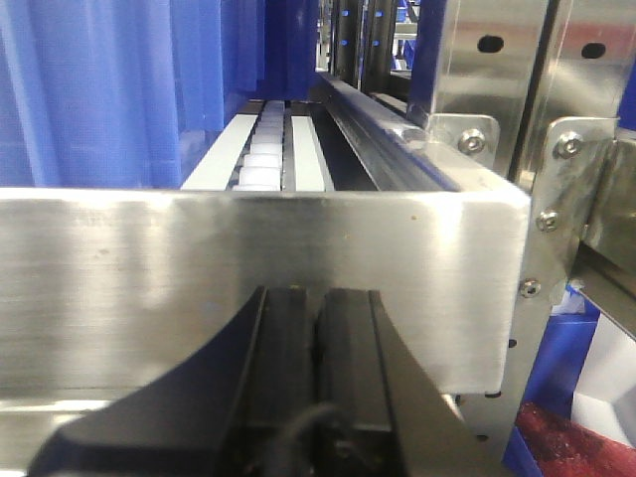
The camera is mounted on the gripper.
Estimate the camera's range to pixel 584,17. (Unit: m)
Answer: ~0.253 m.
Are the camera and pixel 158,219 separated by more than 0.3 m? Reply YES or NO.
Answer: NO.
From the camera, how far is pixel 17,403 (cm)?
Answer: ~16.2 cm.
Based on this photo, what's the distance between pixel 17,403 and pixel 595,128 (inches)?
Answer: ~12.0 in.
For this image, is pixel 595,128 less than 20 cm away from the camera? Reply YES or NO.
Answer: NO.
